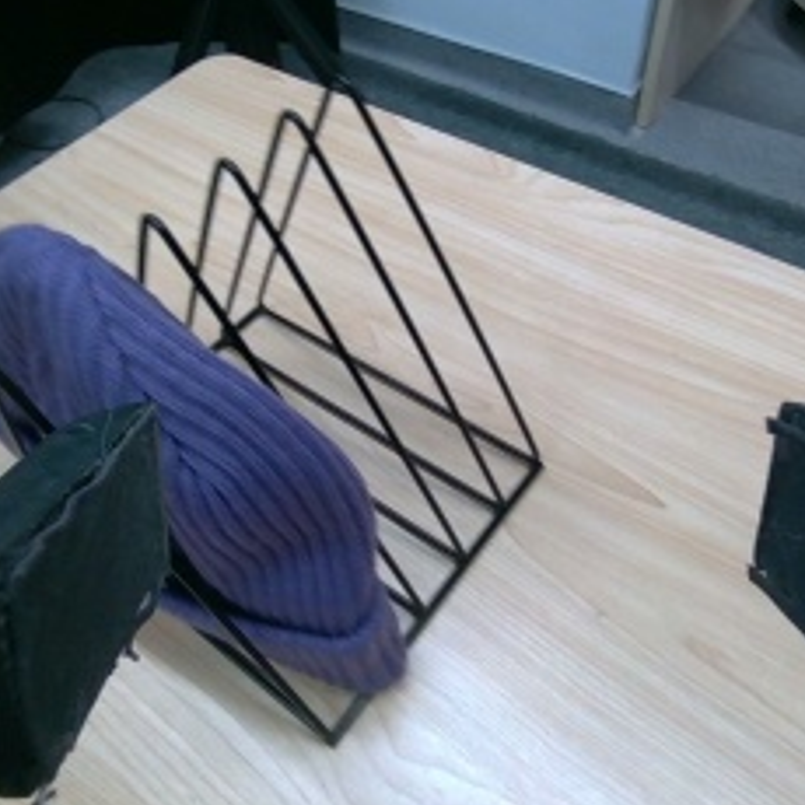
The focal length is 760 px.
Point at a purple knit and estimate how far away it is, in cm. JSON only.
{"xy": [75, 330], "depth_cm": 20.3}
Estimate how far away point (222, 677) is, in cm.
31.8
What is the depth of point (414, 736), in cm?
29.9
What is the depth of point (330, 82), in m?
1.47
